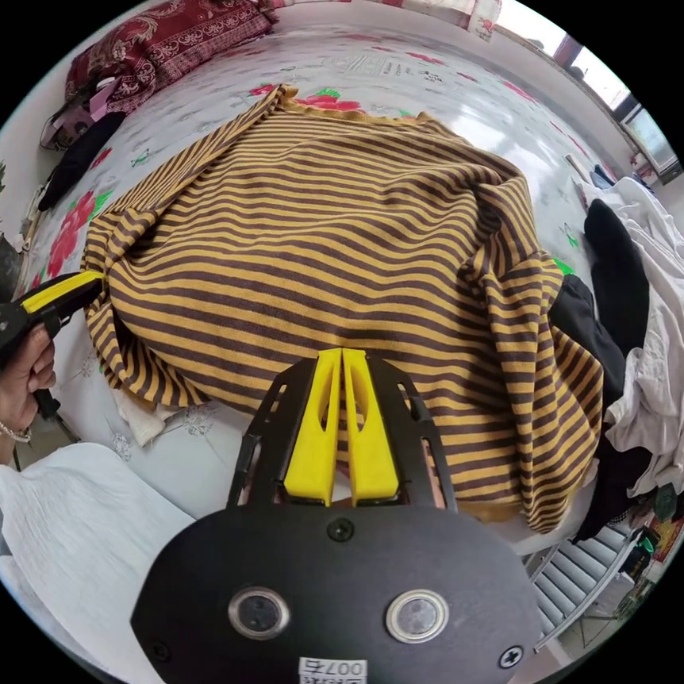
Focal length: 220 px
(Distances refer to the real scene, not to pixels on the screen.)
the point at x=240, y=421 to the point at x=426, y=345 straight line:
14.4 cm
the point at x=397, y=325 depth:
14.5 cm
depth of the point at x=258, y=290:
13.3 cm
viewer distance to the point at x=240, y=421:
14.6 cm
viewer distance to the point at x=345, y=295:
14.9 cm
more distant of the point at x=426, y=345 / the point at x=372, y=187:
The point at x=372, y=187
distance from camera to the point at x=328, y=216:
16.6 cm
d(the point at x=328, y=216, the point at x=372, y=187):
5.8 cm
